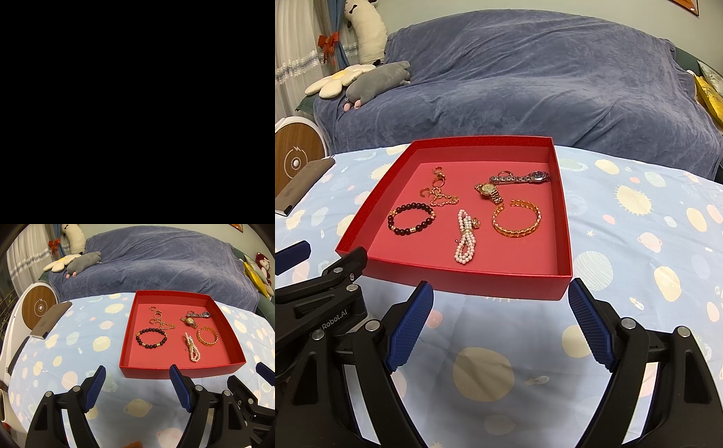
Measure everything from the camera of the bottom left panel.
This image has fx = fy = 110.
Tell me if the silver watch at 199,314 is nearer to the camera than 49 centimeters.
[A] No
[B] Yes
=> [B] Yes
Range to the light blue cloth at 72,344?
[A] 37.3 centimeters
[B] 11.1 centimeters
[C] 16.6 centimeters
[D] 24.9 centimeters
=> [D] 24.9 centimeters
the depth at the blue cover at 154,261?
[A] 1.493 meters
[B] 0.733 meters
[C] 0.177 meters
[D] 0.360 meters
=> [B] 0.733 meters
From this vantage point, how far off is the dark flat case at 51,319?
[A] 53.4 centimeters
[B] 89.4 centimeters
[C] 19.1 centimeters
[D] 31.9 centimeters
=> [D] 31.9 centimeters
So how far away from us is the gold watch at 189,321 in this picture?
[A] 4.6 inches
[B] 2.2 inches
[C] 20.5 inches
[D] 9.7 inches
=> [D] 9.7 inches
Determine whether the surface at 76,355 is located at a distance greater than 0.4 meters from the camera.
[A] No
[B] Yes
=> [A] No
